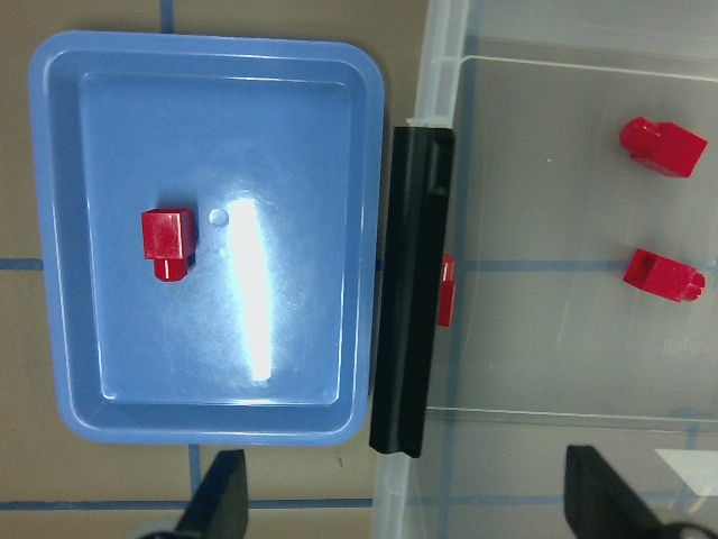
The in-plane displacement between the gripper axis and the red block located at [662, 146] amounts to 221 millimetres right and 128 millimetres up.
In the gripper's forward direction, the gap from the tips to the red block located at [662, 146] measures 255 millimetres.
